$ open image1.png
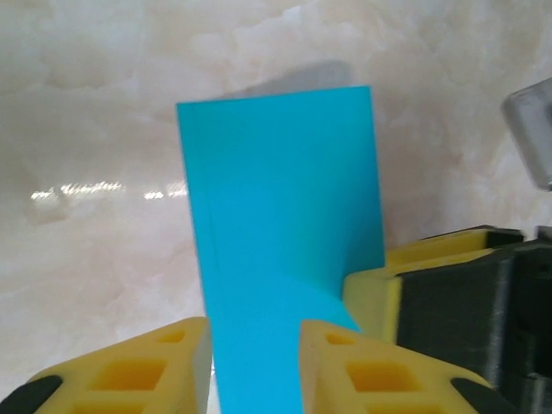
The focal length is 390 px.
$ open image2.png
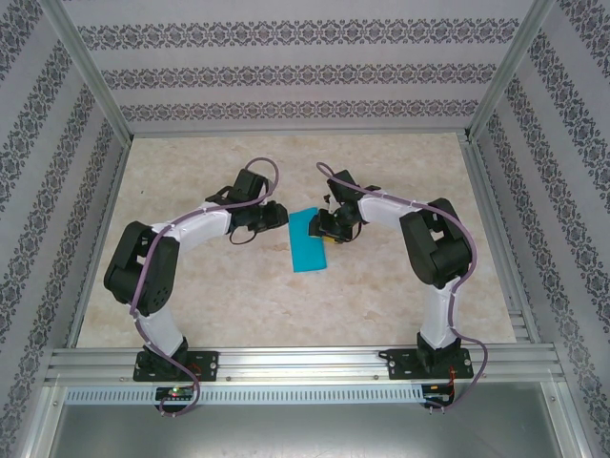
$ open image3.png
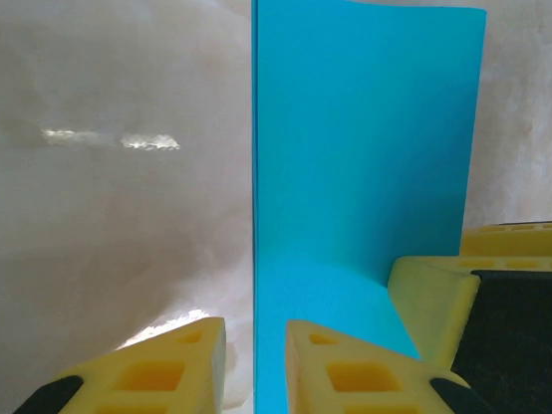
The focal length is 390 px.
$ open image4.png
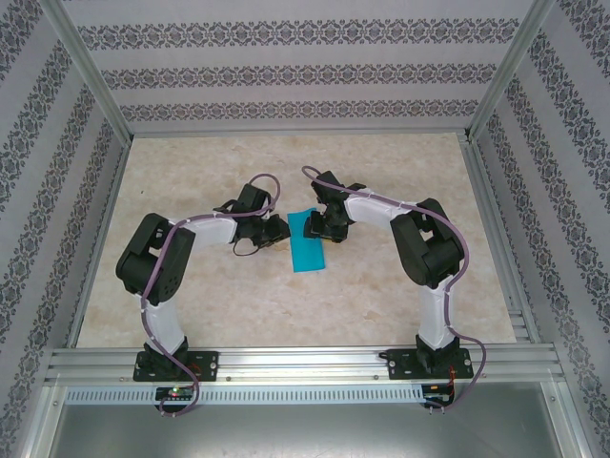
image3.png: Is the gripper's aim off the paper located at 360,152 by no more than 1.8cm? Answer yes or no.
No
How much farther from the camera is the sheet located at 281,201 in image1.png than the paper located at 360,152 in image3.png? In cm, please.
3.3cm
